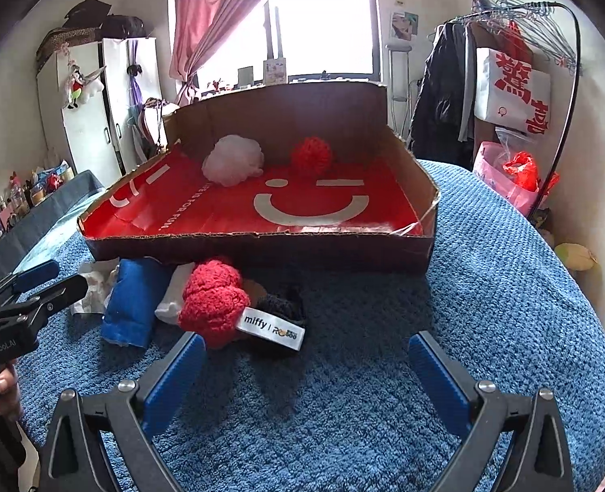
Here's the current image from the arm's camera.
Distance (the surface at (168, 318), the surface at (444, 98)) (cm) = 121.2
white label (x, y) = (272, 329)
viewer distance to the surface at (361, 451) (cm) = 8.6
